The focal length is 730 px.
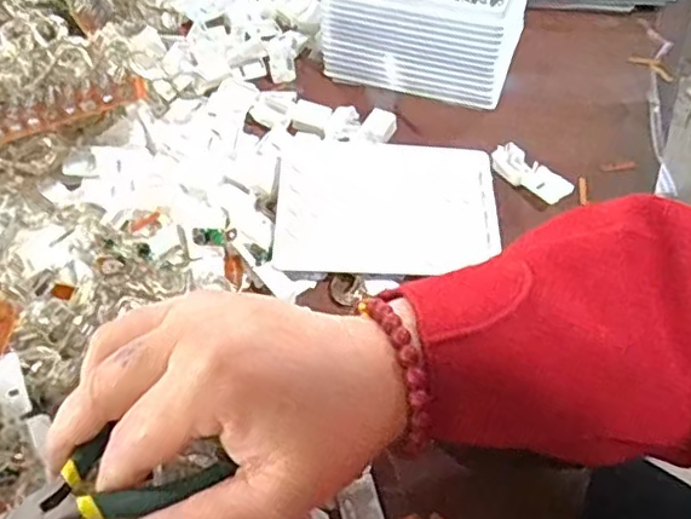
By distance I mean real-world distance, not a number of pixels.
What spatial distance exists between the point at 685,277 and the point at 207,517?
21.5cm

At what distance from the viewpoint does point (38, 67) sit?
403 mm

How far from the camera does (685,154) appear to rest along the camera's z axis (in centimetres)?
152.0

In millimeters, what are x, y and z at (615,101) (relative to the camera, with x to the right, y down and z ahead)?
(190, -111, 500)

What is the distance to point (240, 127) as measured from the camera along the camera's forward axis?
49.3cm

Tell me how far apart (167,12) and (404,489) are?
1.321ft

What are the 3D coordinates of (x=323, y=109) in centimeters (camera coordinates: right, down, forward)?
(-1.5, -10.3, 49.5)

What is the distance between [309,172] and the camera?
45.1cm

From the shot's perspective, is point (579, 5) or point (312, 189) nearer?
point (312, 189)

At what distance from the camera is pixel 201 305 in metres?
0.275

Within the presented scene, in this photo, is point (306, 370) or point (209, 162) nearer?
point (306, 370)

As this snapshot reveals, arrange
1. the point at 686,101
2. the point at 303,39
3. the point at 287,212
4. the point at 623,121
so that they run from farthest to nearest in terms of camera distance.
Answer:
the point at 686,101
the point at 303,39
the point at 623,121
the point at 287,212

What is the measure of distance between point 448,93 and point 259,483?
337 mm

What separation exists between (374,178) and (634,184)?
0.559ft

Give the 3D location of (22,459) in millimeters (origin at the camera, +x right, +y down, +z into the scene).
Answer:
(-133, 82, 314)

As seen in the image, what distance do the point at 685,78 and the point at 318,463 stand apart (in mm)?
1611

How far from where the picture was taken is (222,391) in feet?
0.805

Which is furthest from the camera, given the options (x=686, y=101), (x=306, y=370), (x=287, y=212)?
(x=686, y=101)

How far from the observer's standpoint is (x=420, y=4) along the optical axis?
1.521ft

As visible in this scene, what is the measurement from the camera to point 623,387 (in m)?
0.302

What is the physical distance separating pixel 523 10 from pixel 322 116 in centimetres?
19.3

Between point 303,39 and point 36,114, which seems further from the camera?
point 303,39

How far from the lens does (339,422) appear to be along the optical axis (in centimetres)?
25.6
